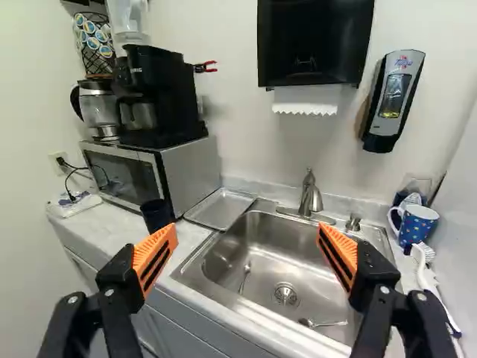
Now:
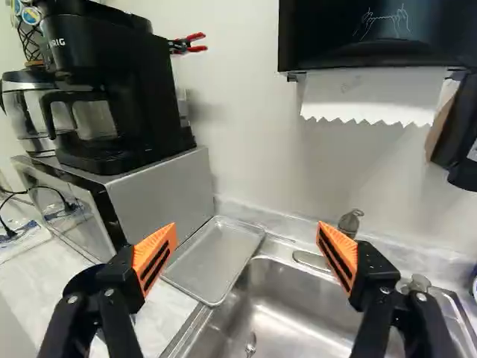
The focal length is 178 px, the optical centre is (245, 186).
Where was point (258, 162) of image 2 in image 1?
[252, 145]
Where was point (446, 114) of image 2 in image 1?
[364, 108]
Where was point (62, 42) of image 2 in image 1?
[140, 70]
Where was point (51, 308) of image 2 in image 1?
[115, 237]
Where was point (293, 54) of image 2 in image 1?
[265, 78]
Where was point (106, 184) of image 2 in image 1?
[160, 152]
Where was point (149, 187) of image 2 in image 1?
[181, 157]
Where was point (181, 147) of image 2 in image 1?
[199, 134]
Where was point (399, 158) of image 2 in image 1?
[340, 137]
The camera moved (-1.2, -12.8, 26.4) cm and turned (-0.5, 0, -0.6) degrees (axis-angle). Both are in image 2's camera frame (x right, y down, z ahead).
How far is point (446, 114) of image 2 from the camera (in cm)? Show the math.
Match in image 1: (364, 108)
Lens distortion: too large to triangulate
Depth: about 38.3 cm
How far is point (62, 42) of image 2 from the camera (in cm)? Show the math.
Match in image 1: (140, 70)
Lens distortion: too large to triangulate
Depth: about 29.8 cm
